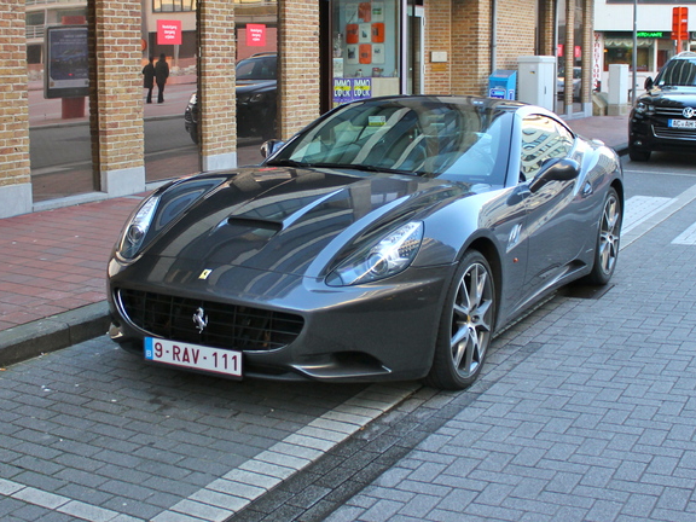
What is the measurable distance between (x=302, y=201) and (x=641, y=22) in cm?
5517

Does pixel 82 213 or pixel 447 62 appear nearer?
pixel 82 213

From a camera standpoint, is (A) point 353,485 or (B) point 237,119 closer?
(A) point 353,485

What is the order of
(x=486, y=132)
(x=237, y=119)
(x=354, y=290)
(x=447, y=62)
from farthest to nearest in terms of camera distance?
(x=447, y=62) > (x=237, y=119) > (x=486, y=132) > (x=354, y=290)

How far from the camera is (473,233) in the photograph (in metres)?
5.04

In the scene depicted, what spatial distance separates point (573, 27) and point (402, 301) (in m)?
22.4

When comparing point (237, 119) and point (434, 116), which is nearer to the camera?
point (434, 116)

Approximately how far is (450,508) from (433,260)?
139cm

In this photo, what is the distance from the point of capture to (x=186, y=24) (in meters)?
11.9

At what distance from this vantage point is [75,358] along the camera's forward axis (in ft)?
18.4

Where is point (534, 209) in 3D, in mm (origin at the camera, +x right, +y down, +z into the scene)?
(1110, -305, 5862)

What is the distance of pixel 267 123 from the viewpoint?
13.7 metres

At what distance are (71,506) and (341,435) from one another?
1.27 m

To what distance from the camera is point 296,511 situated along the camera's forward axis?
3.70 m

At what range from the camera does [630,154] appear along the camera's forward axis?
16764 millimetres

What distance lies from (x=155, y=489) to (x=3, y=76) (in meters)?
6.55

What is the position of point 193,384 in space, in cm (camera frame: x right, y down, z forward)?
(-80, 64, 512)

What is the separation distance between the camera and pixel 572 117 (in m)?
25.1

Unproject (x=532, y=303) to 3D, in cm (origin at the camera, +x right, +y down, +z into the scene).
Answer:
(114, 26, 608)

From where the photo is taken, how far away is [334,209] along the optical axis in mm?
4972

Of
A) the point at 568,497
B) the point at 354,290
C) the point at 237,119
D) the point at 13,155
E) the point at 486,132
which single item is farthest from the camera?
the point at 237,119

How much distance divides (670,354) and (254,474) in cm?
285

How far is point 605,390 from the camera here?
5079mm
